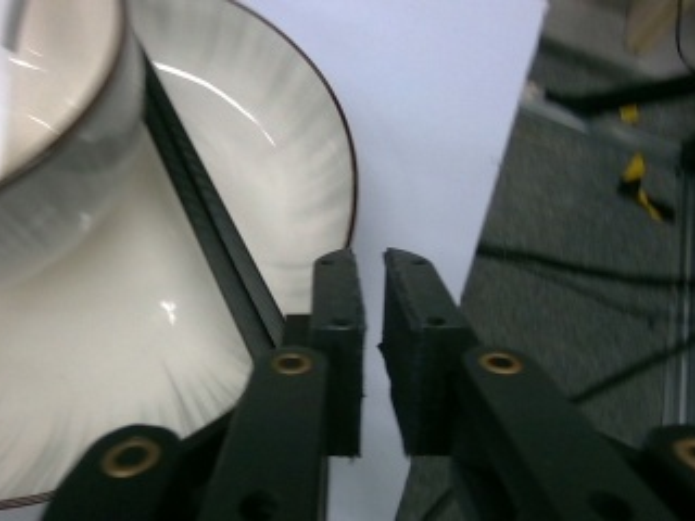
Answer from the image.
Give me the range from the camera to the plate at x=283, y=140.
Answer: approx. 16.9 cm
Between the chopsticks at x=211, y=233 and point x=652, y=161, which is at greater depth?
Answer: point x=652, y=161
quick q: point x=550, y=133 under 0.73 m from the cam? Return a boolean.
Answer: false
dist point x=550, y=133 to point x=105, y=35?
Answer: approx. 117.9 cm
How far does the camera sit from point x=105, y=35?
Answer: approx. 11.4 cm
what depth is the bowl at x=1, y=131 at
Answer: approx. 12.2 cm
